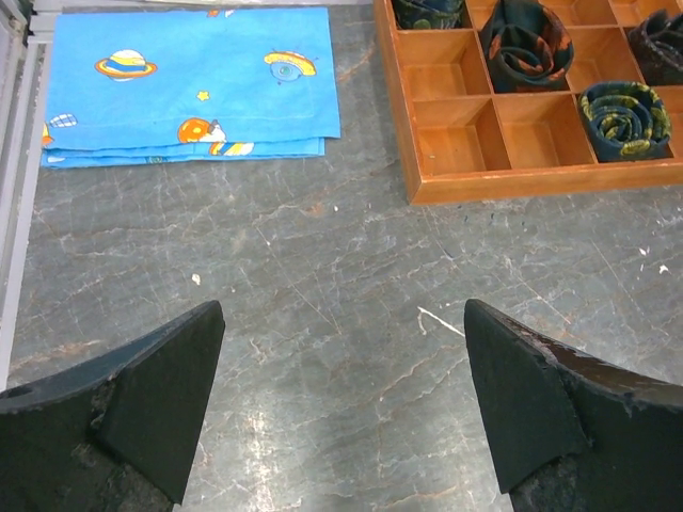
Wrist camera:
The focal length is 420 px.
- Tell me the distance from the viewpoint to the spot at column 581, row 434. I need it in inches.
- 2.9 inches.
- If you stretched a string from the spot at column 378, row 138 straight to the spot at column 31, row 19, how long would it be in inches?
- 15.9 inches.
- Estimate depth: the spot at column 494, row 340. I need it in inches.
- 4.6 inches.
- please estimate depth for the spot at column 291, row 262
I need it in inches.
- 15.1 inches.
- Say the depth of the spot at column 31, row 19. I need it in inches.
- 17.9 inches.
